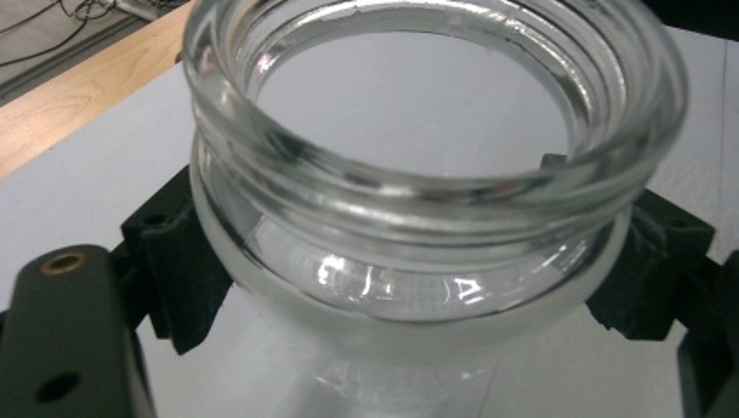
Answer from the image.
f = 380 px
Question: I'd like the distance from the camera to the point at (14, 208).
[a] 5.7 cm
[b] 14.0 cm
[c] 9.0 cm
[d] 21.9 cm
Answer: d

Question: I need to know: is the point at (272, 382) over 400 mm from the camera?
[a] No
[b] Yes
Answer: a

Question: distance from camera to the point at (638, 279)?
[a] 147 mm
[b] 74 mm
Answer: b

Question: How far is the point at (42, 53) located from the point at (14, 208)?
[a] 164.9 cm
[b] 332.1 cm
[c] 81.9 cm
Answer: a

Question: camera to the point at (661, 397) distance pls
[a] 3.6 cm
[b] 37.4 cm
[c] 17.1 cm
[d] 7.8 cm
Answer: c

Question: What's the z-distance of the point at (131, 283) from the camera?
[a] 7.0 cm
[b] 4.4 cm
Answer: a

